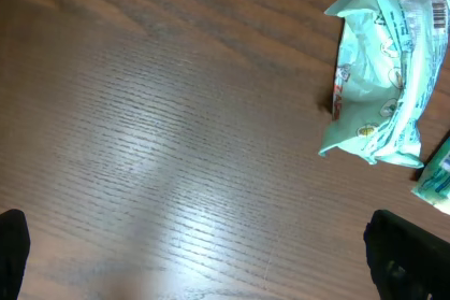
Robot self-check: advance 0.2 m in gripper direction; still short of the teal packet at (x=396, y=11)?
no
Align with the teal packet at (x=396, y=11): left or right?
right
